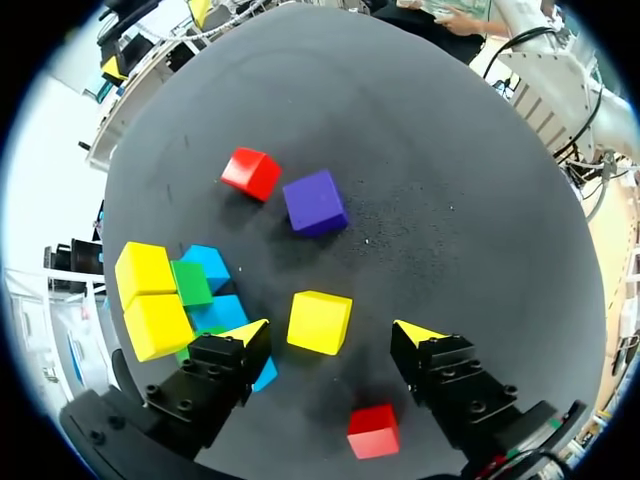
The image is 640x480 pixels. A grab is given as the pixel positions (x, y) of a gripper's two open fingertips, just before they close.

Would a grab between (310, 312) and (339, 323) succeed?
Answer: No

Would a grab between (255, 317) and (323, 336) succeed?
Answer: No

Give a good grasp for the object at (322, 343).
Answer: [[287, 308], [364, 325]]

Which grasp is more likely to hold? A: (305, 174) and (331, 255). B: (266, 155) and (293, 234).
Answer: A

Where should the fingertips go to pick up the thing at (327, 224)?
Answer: [[286, 223], [358, 196]]

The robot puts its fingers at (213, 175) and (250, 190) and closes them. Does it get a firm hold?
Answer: No

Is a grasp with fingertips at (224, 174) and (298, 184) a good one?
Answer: Yes

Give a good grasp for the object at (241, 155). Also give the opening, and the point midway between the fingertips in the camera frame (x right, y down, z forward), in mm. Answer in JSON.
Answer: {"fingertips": [[229, 207], [263, 145]], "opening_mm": 61, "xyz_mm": [-71, -59, 163]}

